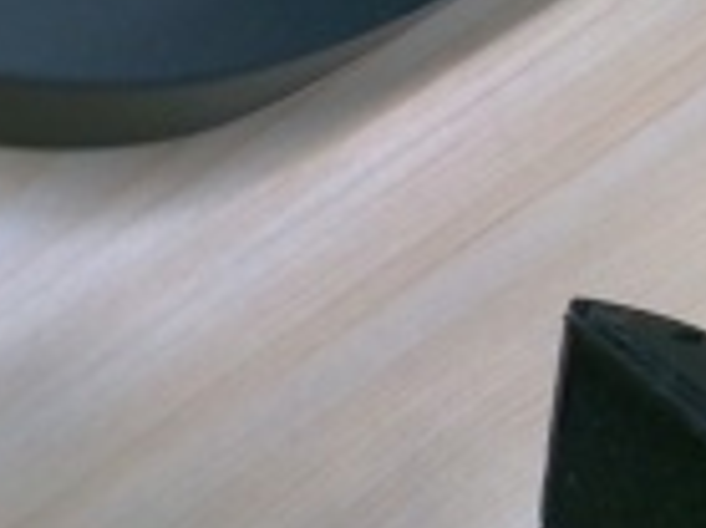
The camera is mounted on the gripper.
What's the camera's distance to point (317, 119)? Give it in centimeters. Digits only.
16.5
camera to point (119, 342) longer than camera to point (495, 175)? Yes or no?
no
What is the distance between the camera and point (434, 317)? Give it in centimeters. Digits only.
16.8
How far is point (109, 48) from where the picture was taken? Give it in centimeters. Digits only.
15.4
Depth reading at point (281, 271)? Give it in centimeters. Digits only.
16.0
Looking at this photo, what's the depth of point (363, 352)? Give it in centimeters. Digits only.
16.3
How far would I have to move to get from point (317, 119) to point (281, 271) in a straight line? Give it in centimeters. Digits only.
2.3
